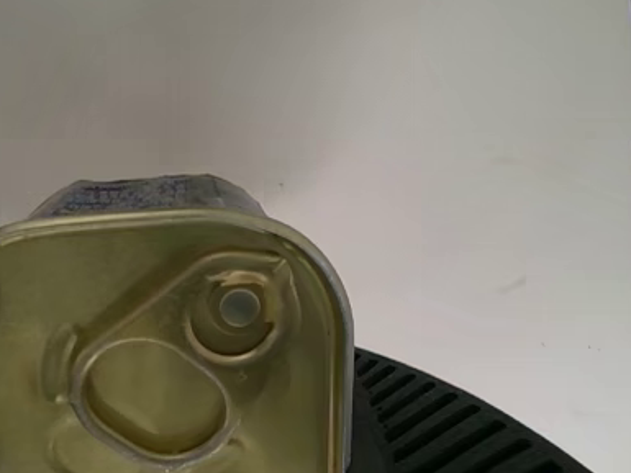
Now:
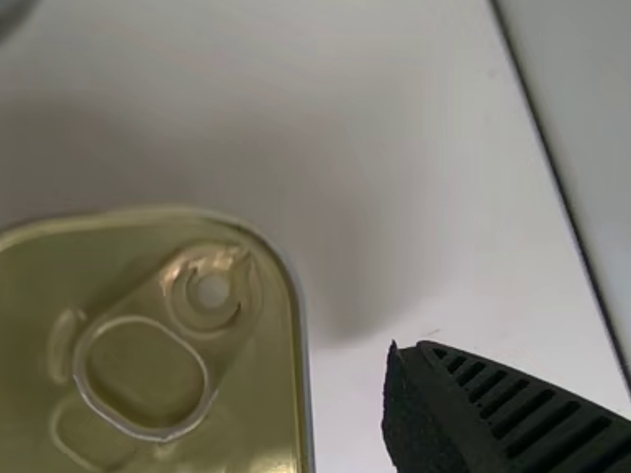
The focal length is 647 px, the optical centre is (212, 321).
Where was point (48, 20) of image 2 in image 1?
out of view
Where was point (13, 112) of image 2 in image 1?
out of view
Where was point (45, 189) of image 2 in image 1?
out of view
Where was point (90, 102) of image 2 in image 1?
out of view
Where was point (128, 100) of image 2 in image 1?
out of view
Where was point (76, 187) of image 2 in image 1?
out of view
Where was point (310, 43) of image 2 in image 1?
out of view
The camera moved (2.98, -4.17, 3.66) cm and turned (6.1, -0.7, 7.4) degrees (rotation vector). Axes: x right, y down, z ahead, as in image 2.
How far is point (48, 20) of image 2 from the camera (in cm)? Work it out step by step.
In image 1: out of view, so can't triangulate
Estimated depth ~ 13.3 cm
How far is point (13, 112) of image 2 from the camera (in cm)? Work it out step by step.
In image 1: out of view, so can't triangulate
Estimated depth ~ 13.6 cm
